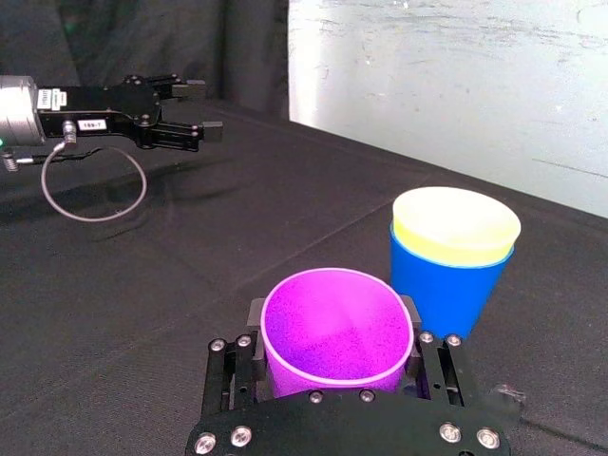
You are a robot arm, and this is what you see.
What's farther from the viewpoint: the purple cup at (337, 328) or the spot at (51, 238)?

spot at (51, 238)

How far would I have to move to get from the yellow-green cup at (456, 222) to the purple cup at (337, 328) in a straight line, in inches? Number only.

3.1

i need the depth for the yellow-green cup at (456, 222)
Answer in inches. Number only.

7.2

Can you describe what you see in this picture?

Colorful cups are on or above a surface covered in dark cloth, with another robot gripper at the left and a pale panel behind.

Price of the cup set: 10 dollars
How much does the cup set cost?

The cup set costs 10 dollars.

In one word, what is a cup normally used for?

Drinking

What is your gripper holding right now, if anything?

My gripper is holding a purple cup.

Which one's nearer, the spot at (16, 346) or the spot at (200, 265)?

spot at (16, 346)

